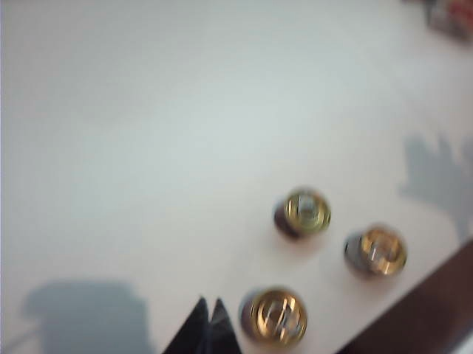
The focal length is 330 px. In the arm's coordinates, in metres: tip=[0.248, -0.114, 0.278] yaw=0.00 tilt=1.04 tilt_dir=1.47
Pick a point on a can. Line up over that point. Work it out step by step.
Can: at (273, 313)
Going straight down, the gripper lands at: (180, 352)
Error right in the image ≈ 0.082 m
Error up in the image ≈ 0.034 m
Image right, in the arm's axes = (cos(yaw), sin(yaw)) = (cos(0.00), sin(0.00)) = (1.000, 0.000)
Image up, in the arm's axes = (-sin(yaw), cos(yaw)) = (0.000, 1.000)
Move = error right · image right + error up · image up = 0.082 · (1.000, 0.000) + 0.034 · (0.000, 1.000) = (0.082, 0.034) m
New position = tip + move = (0.248, -0.114) + (0.082, 0.034) = (0.330, -0.080) m
Distance to move = √(0.082² + 0.034²) = 0.089 m
Lined up before the move (within 0.02 m)? 0.089 ≥ 0.02, so no
